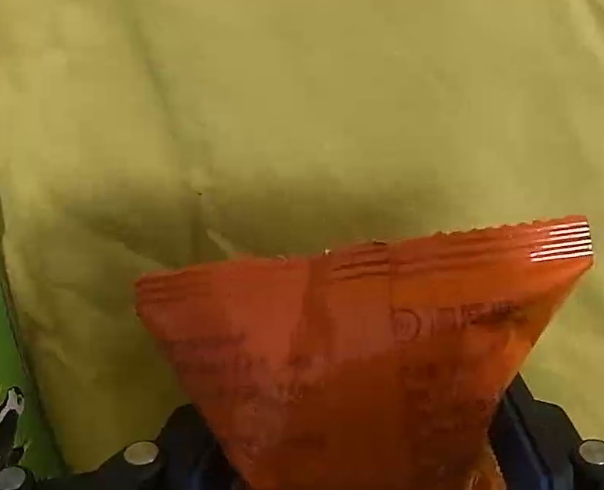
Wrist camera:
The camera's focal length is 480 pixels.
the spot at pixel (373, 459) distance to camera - 0.08 m
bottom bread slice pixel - no bottom bread slice in this image
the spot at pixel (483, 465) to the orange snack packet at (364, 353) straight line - 0.04 m
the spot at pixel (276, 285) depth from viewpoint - 0.07 m
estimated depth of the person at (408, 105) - no person visible
